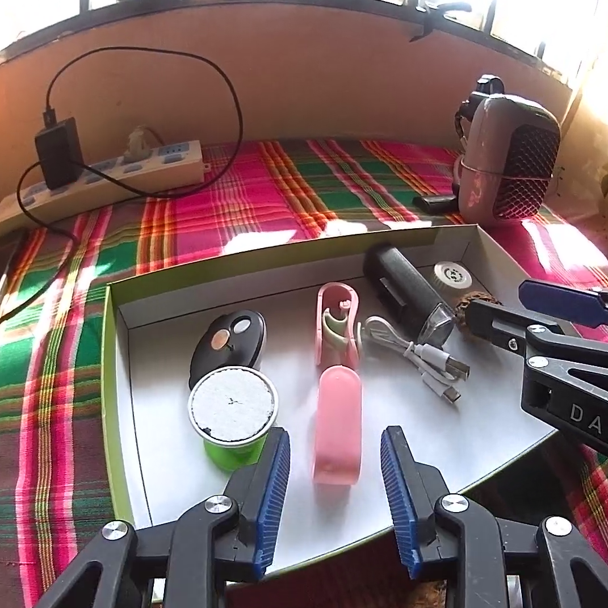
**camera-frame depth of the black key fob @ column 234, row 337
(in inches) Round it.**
Its depth is about 6 inches.

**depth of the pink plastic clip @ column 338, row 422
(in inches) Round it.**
Its depth is about 5 inches.

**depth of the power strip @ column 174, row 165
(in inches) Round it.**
Its depth is about 11 inches.

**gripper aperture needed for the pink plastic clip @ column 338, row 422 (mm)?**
I'd put it at 18 millimetres.

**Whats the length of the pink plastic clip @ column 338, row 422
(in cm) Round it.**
About 5 centimetres.

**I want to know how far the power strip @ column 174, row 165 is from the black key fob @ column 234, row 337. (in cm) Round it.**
Roughly 23 centimetres in a straight line.

